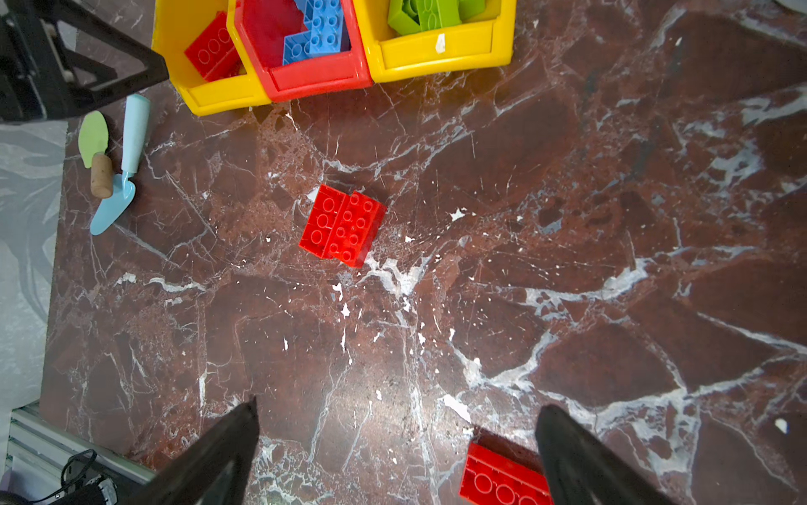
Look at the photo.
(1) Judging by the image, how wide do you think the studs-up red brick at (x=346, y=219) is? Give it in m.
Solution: 0.071 meters
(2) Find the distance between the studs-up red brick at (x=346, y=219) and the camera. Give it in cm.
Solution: 27.0 centimeters or so.
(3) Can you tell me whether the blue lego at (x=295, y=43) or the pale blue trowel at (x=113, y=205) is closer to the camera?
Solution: The blue lego is closer.
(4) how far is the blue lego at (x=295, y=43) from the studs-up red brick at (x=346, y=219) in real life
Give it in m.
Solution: Approximately 0.200 meters.
